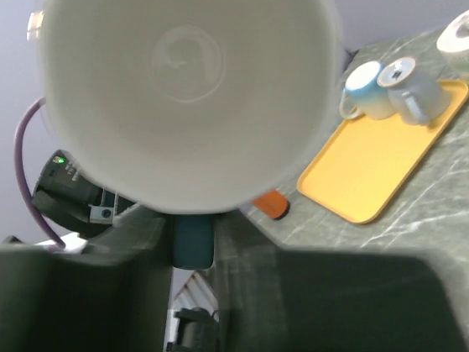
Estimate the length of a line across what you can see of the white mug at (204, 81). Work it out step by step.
Real size: about 6.8 cm
Edge pixels: (43, 81), (334, 81)
Size in the image = 334 - 43 = 291 px
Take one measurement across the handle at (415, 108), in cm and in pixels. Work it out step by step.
Real size: about 6.4 cm
Edge pixels: (404, 92), (426, 124)
Size in the image = sqrt((426 - 404)^2 + (124 - 92)^2) = 39 px
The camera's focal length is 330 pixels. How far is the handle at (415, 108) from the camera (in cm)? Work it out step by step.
Distance = focal length * real size / size in the image = 330 * 6.4 / 39 = 54.2 cm
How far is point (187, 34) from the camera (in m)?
0.090
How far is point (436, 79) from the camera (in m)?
0.620
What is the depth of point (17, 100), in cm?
66.5
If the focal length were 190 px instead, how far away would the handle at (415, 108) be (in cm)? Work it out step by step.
Distance = focal length * real size / size in the image = 190 * 6.4 / 39 = 31.2 cm
